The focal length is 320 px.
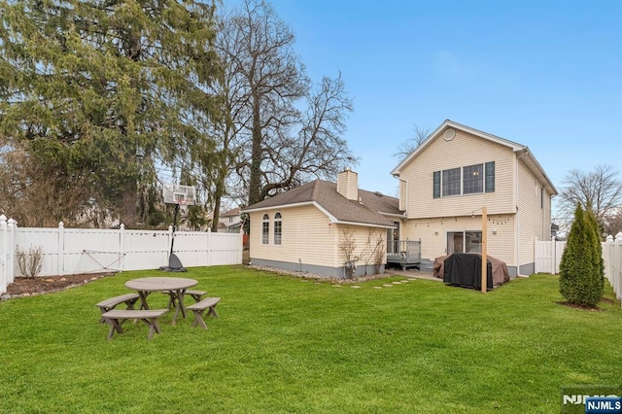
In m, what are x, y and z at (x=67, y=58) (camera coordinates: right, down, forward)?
(-9.75, -5.94, 12.91)

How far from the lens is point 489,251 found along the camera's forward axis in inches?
533

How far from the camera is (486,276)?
32.5ft

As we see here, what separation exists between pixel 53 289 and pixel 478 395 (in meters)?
10.4

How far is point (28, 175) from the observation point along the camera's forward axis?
12.4m

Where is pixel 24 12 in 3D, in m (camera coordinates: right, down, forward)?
(-11.89, -8.10, 13.39)

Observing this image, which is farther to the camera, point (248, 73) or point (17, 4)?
point (248, 73)

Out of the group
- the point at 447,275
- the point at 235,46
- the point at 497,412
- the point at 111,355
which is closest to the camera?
the point at 497,412

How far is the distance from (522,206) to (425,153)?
4.72m

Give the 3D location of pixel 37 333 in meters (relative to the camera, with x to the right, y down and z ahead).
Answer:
(-4.24, 1.97, 5.00)

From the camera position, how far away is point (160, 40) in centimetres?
1596

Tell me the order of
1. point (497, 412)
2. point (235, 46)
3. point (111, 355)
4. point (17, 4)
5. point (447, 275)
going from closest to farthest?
point (497, 412)
point (111, 355)
point (447, 275)
point (17, 4)
point (235, 46)

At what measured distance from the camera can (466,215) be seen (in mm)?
13961

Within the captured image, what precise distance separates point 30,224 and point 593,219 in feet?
59.3

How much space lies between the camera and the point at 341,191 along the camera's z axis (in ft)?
49.9

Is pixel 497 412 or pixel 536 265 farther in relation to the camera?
pixel 536 265

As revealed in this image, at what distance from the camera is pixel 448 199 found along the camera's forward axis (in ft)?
47.7

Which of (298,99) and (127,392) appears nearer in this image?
(127,392)

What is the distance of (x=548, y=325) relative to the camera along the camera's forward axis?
5938mm

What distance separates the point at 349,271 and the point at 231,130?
1257cm

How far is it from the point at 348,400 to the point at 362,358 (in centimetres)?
119

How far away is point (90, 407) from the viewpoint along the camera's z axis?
289 cm

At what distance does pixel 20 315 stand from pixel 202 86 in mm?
14757
